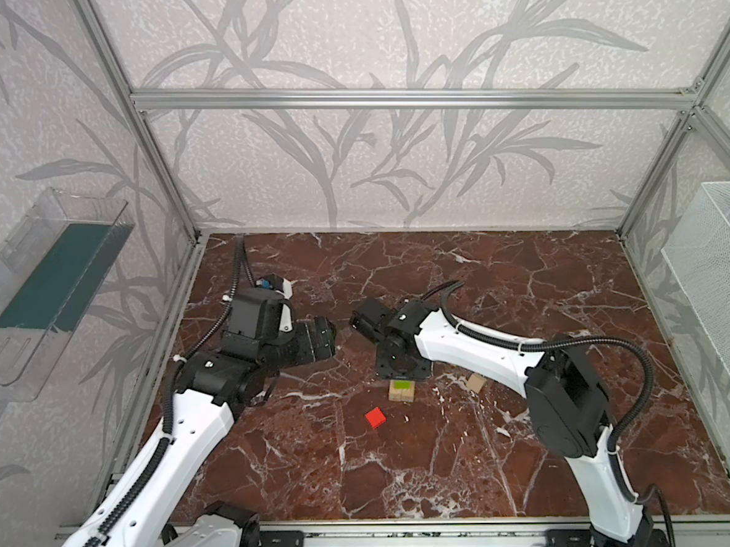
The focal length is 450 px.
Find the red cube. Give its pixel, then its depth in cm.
(375, 416), 89.8 cm
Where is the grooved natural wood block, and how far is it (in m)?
(398, 390), 0.913 m
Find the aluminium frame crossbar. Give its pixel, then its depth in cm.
(139, 99), 95.6 cm
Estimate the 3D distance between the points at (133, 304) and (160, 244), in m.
0.189
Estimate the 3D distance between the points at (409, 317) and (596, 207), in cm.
81.5
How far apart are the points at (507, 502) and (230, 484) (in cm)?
50.1
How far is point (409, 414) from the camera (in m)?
0.914
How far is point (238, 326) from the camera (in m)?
0.582
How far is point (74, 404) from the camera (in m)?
0.830
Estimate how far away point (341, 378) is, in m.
0.965
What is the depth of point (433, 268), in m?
1.162
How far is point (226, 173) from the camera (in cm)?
113.7
